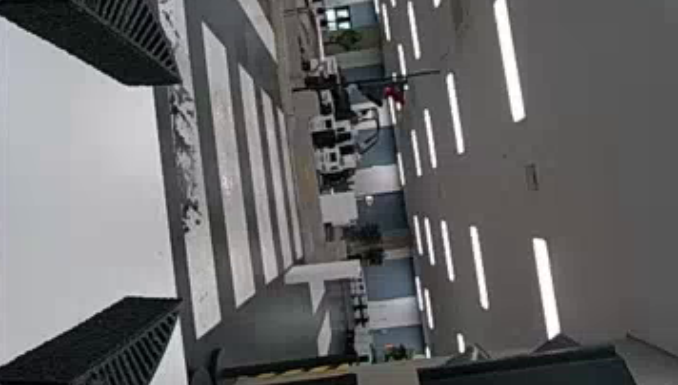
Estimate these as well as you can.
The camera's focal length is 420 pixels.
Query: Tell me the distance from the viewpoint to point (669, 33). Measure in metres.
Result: About 2.103m
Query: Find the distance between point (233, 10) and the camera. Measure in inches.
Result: About 166.1in
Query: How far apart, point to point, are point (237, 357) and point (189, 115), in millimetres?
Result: About 1732mm
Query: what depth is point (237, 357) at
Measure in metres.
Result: About 2.953m
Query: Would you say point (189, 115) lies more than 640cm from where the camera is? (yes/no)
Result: No
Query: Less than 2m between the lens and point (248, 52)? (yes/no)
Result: No
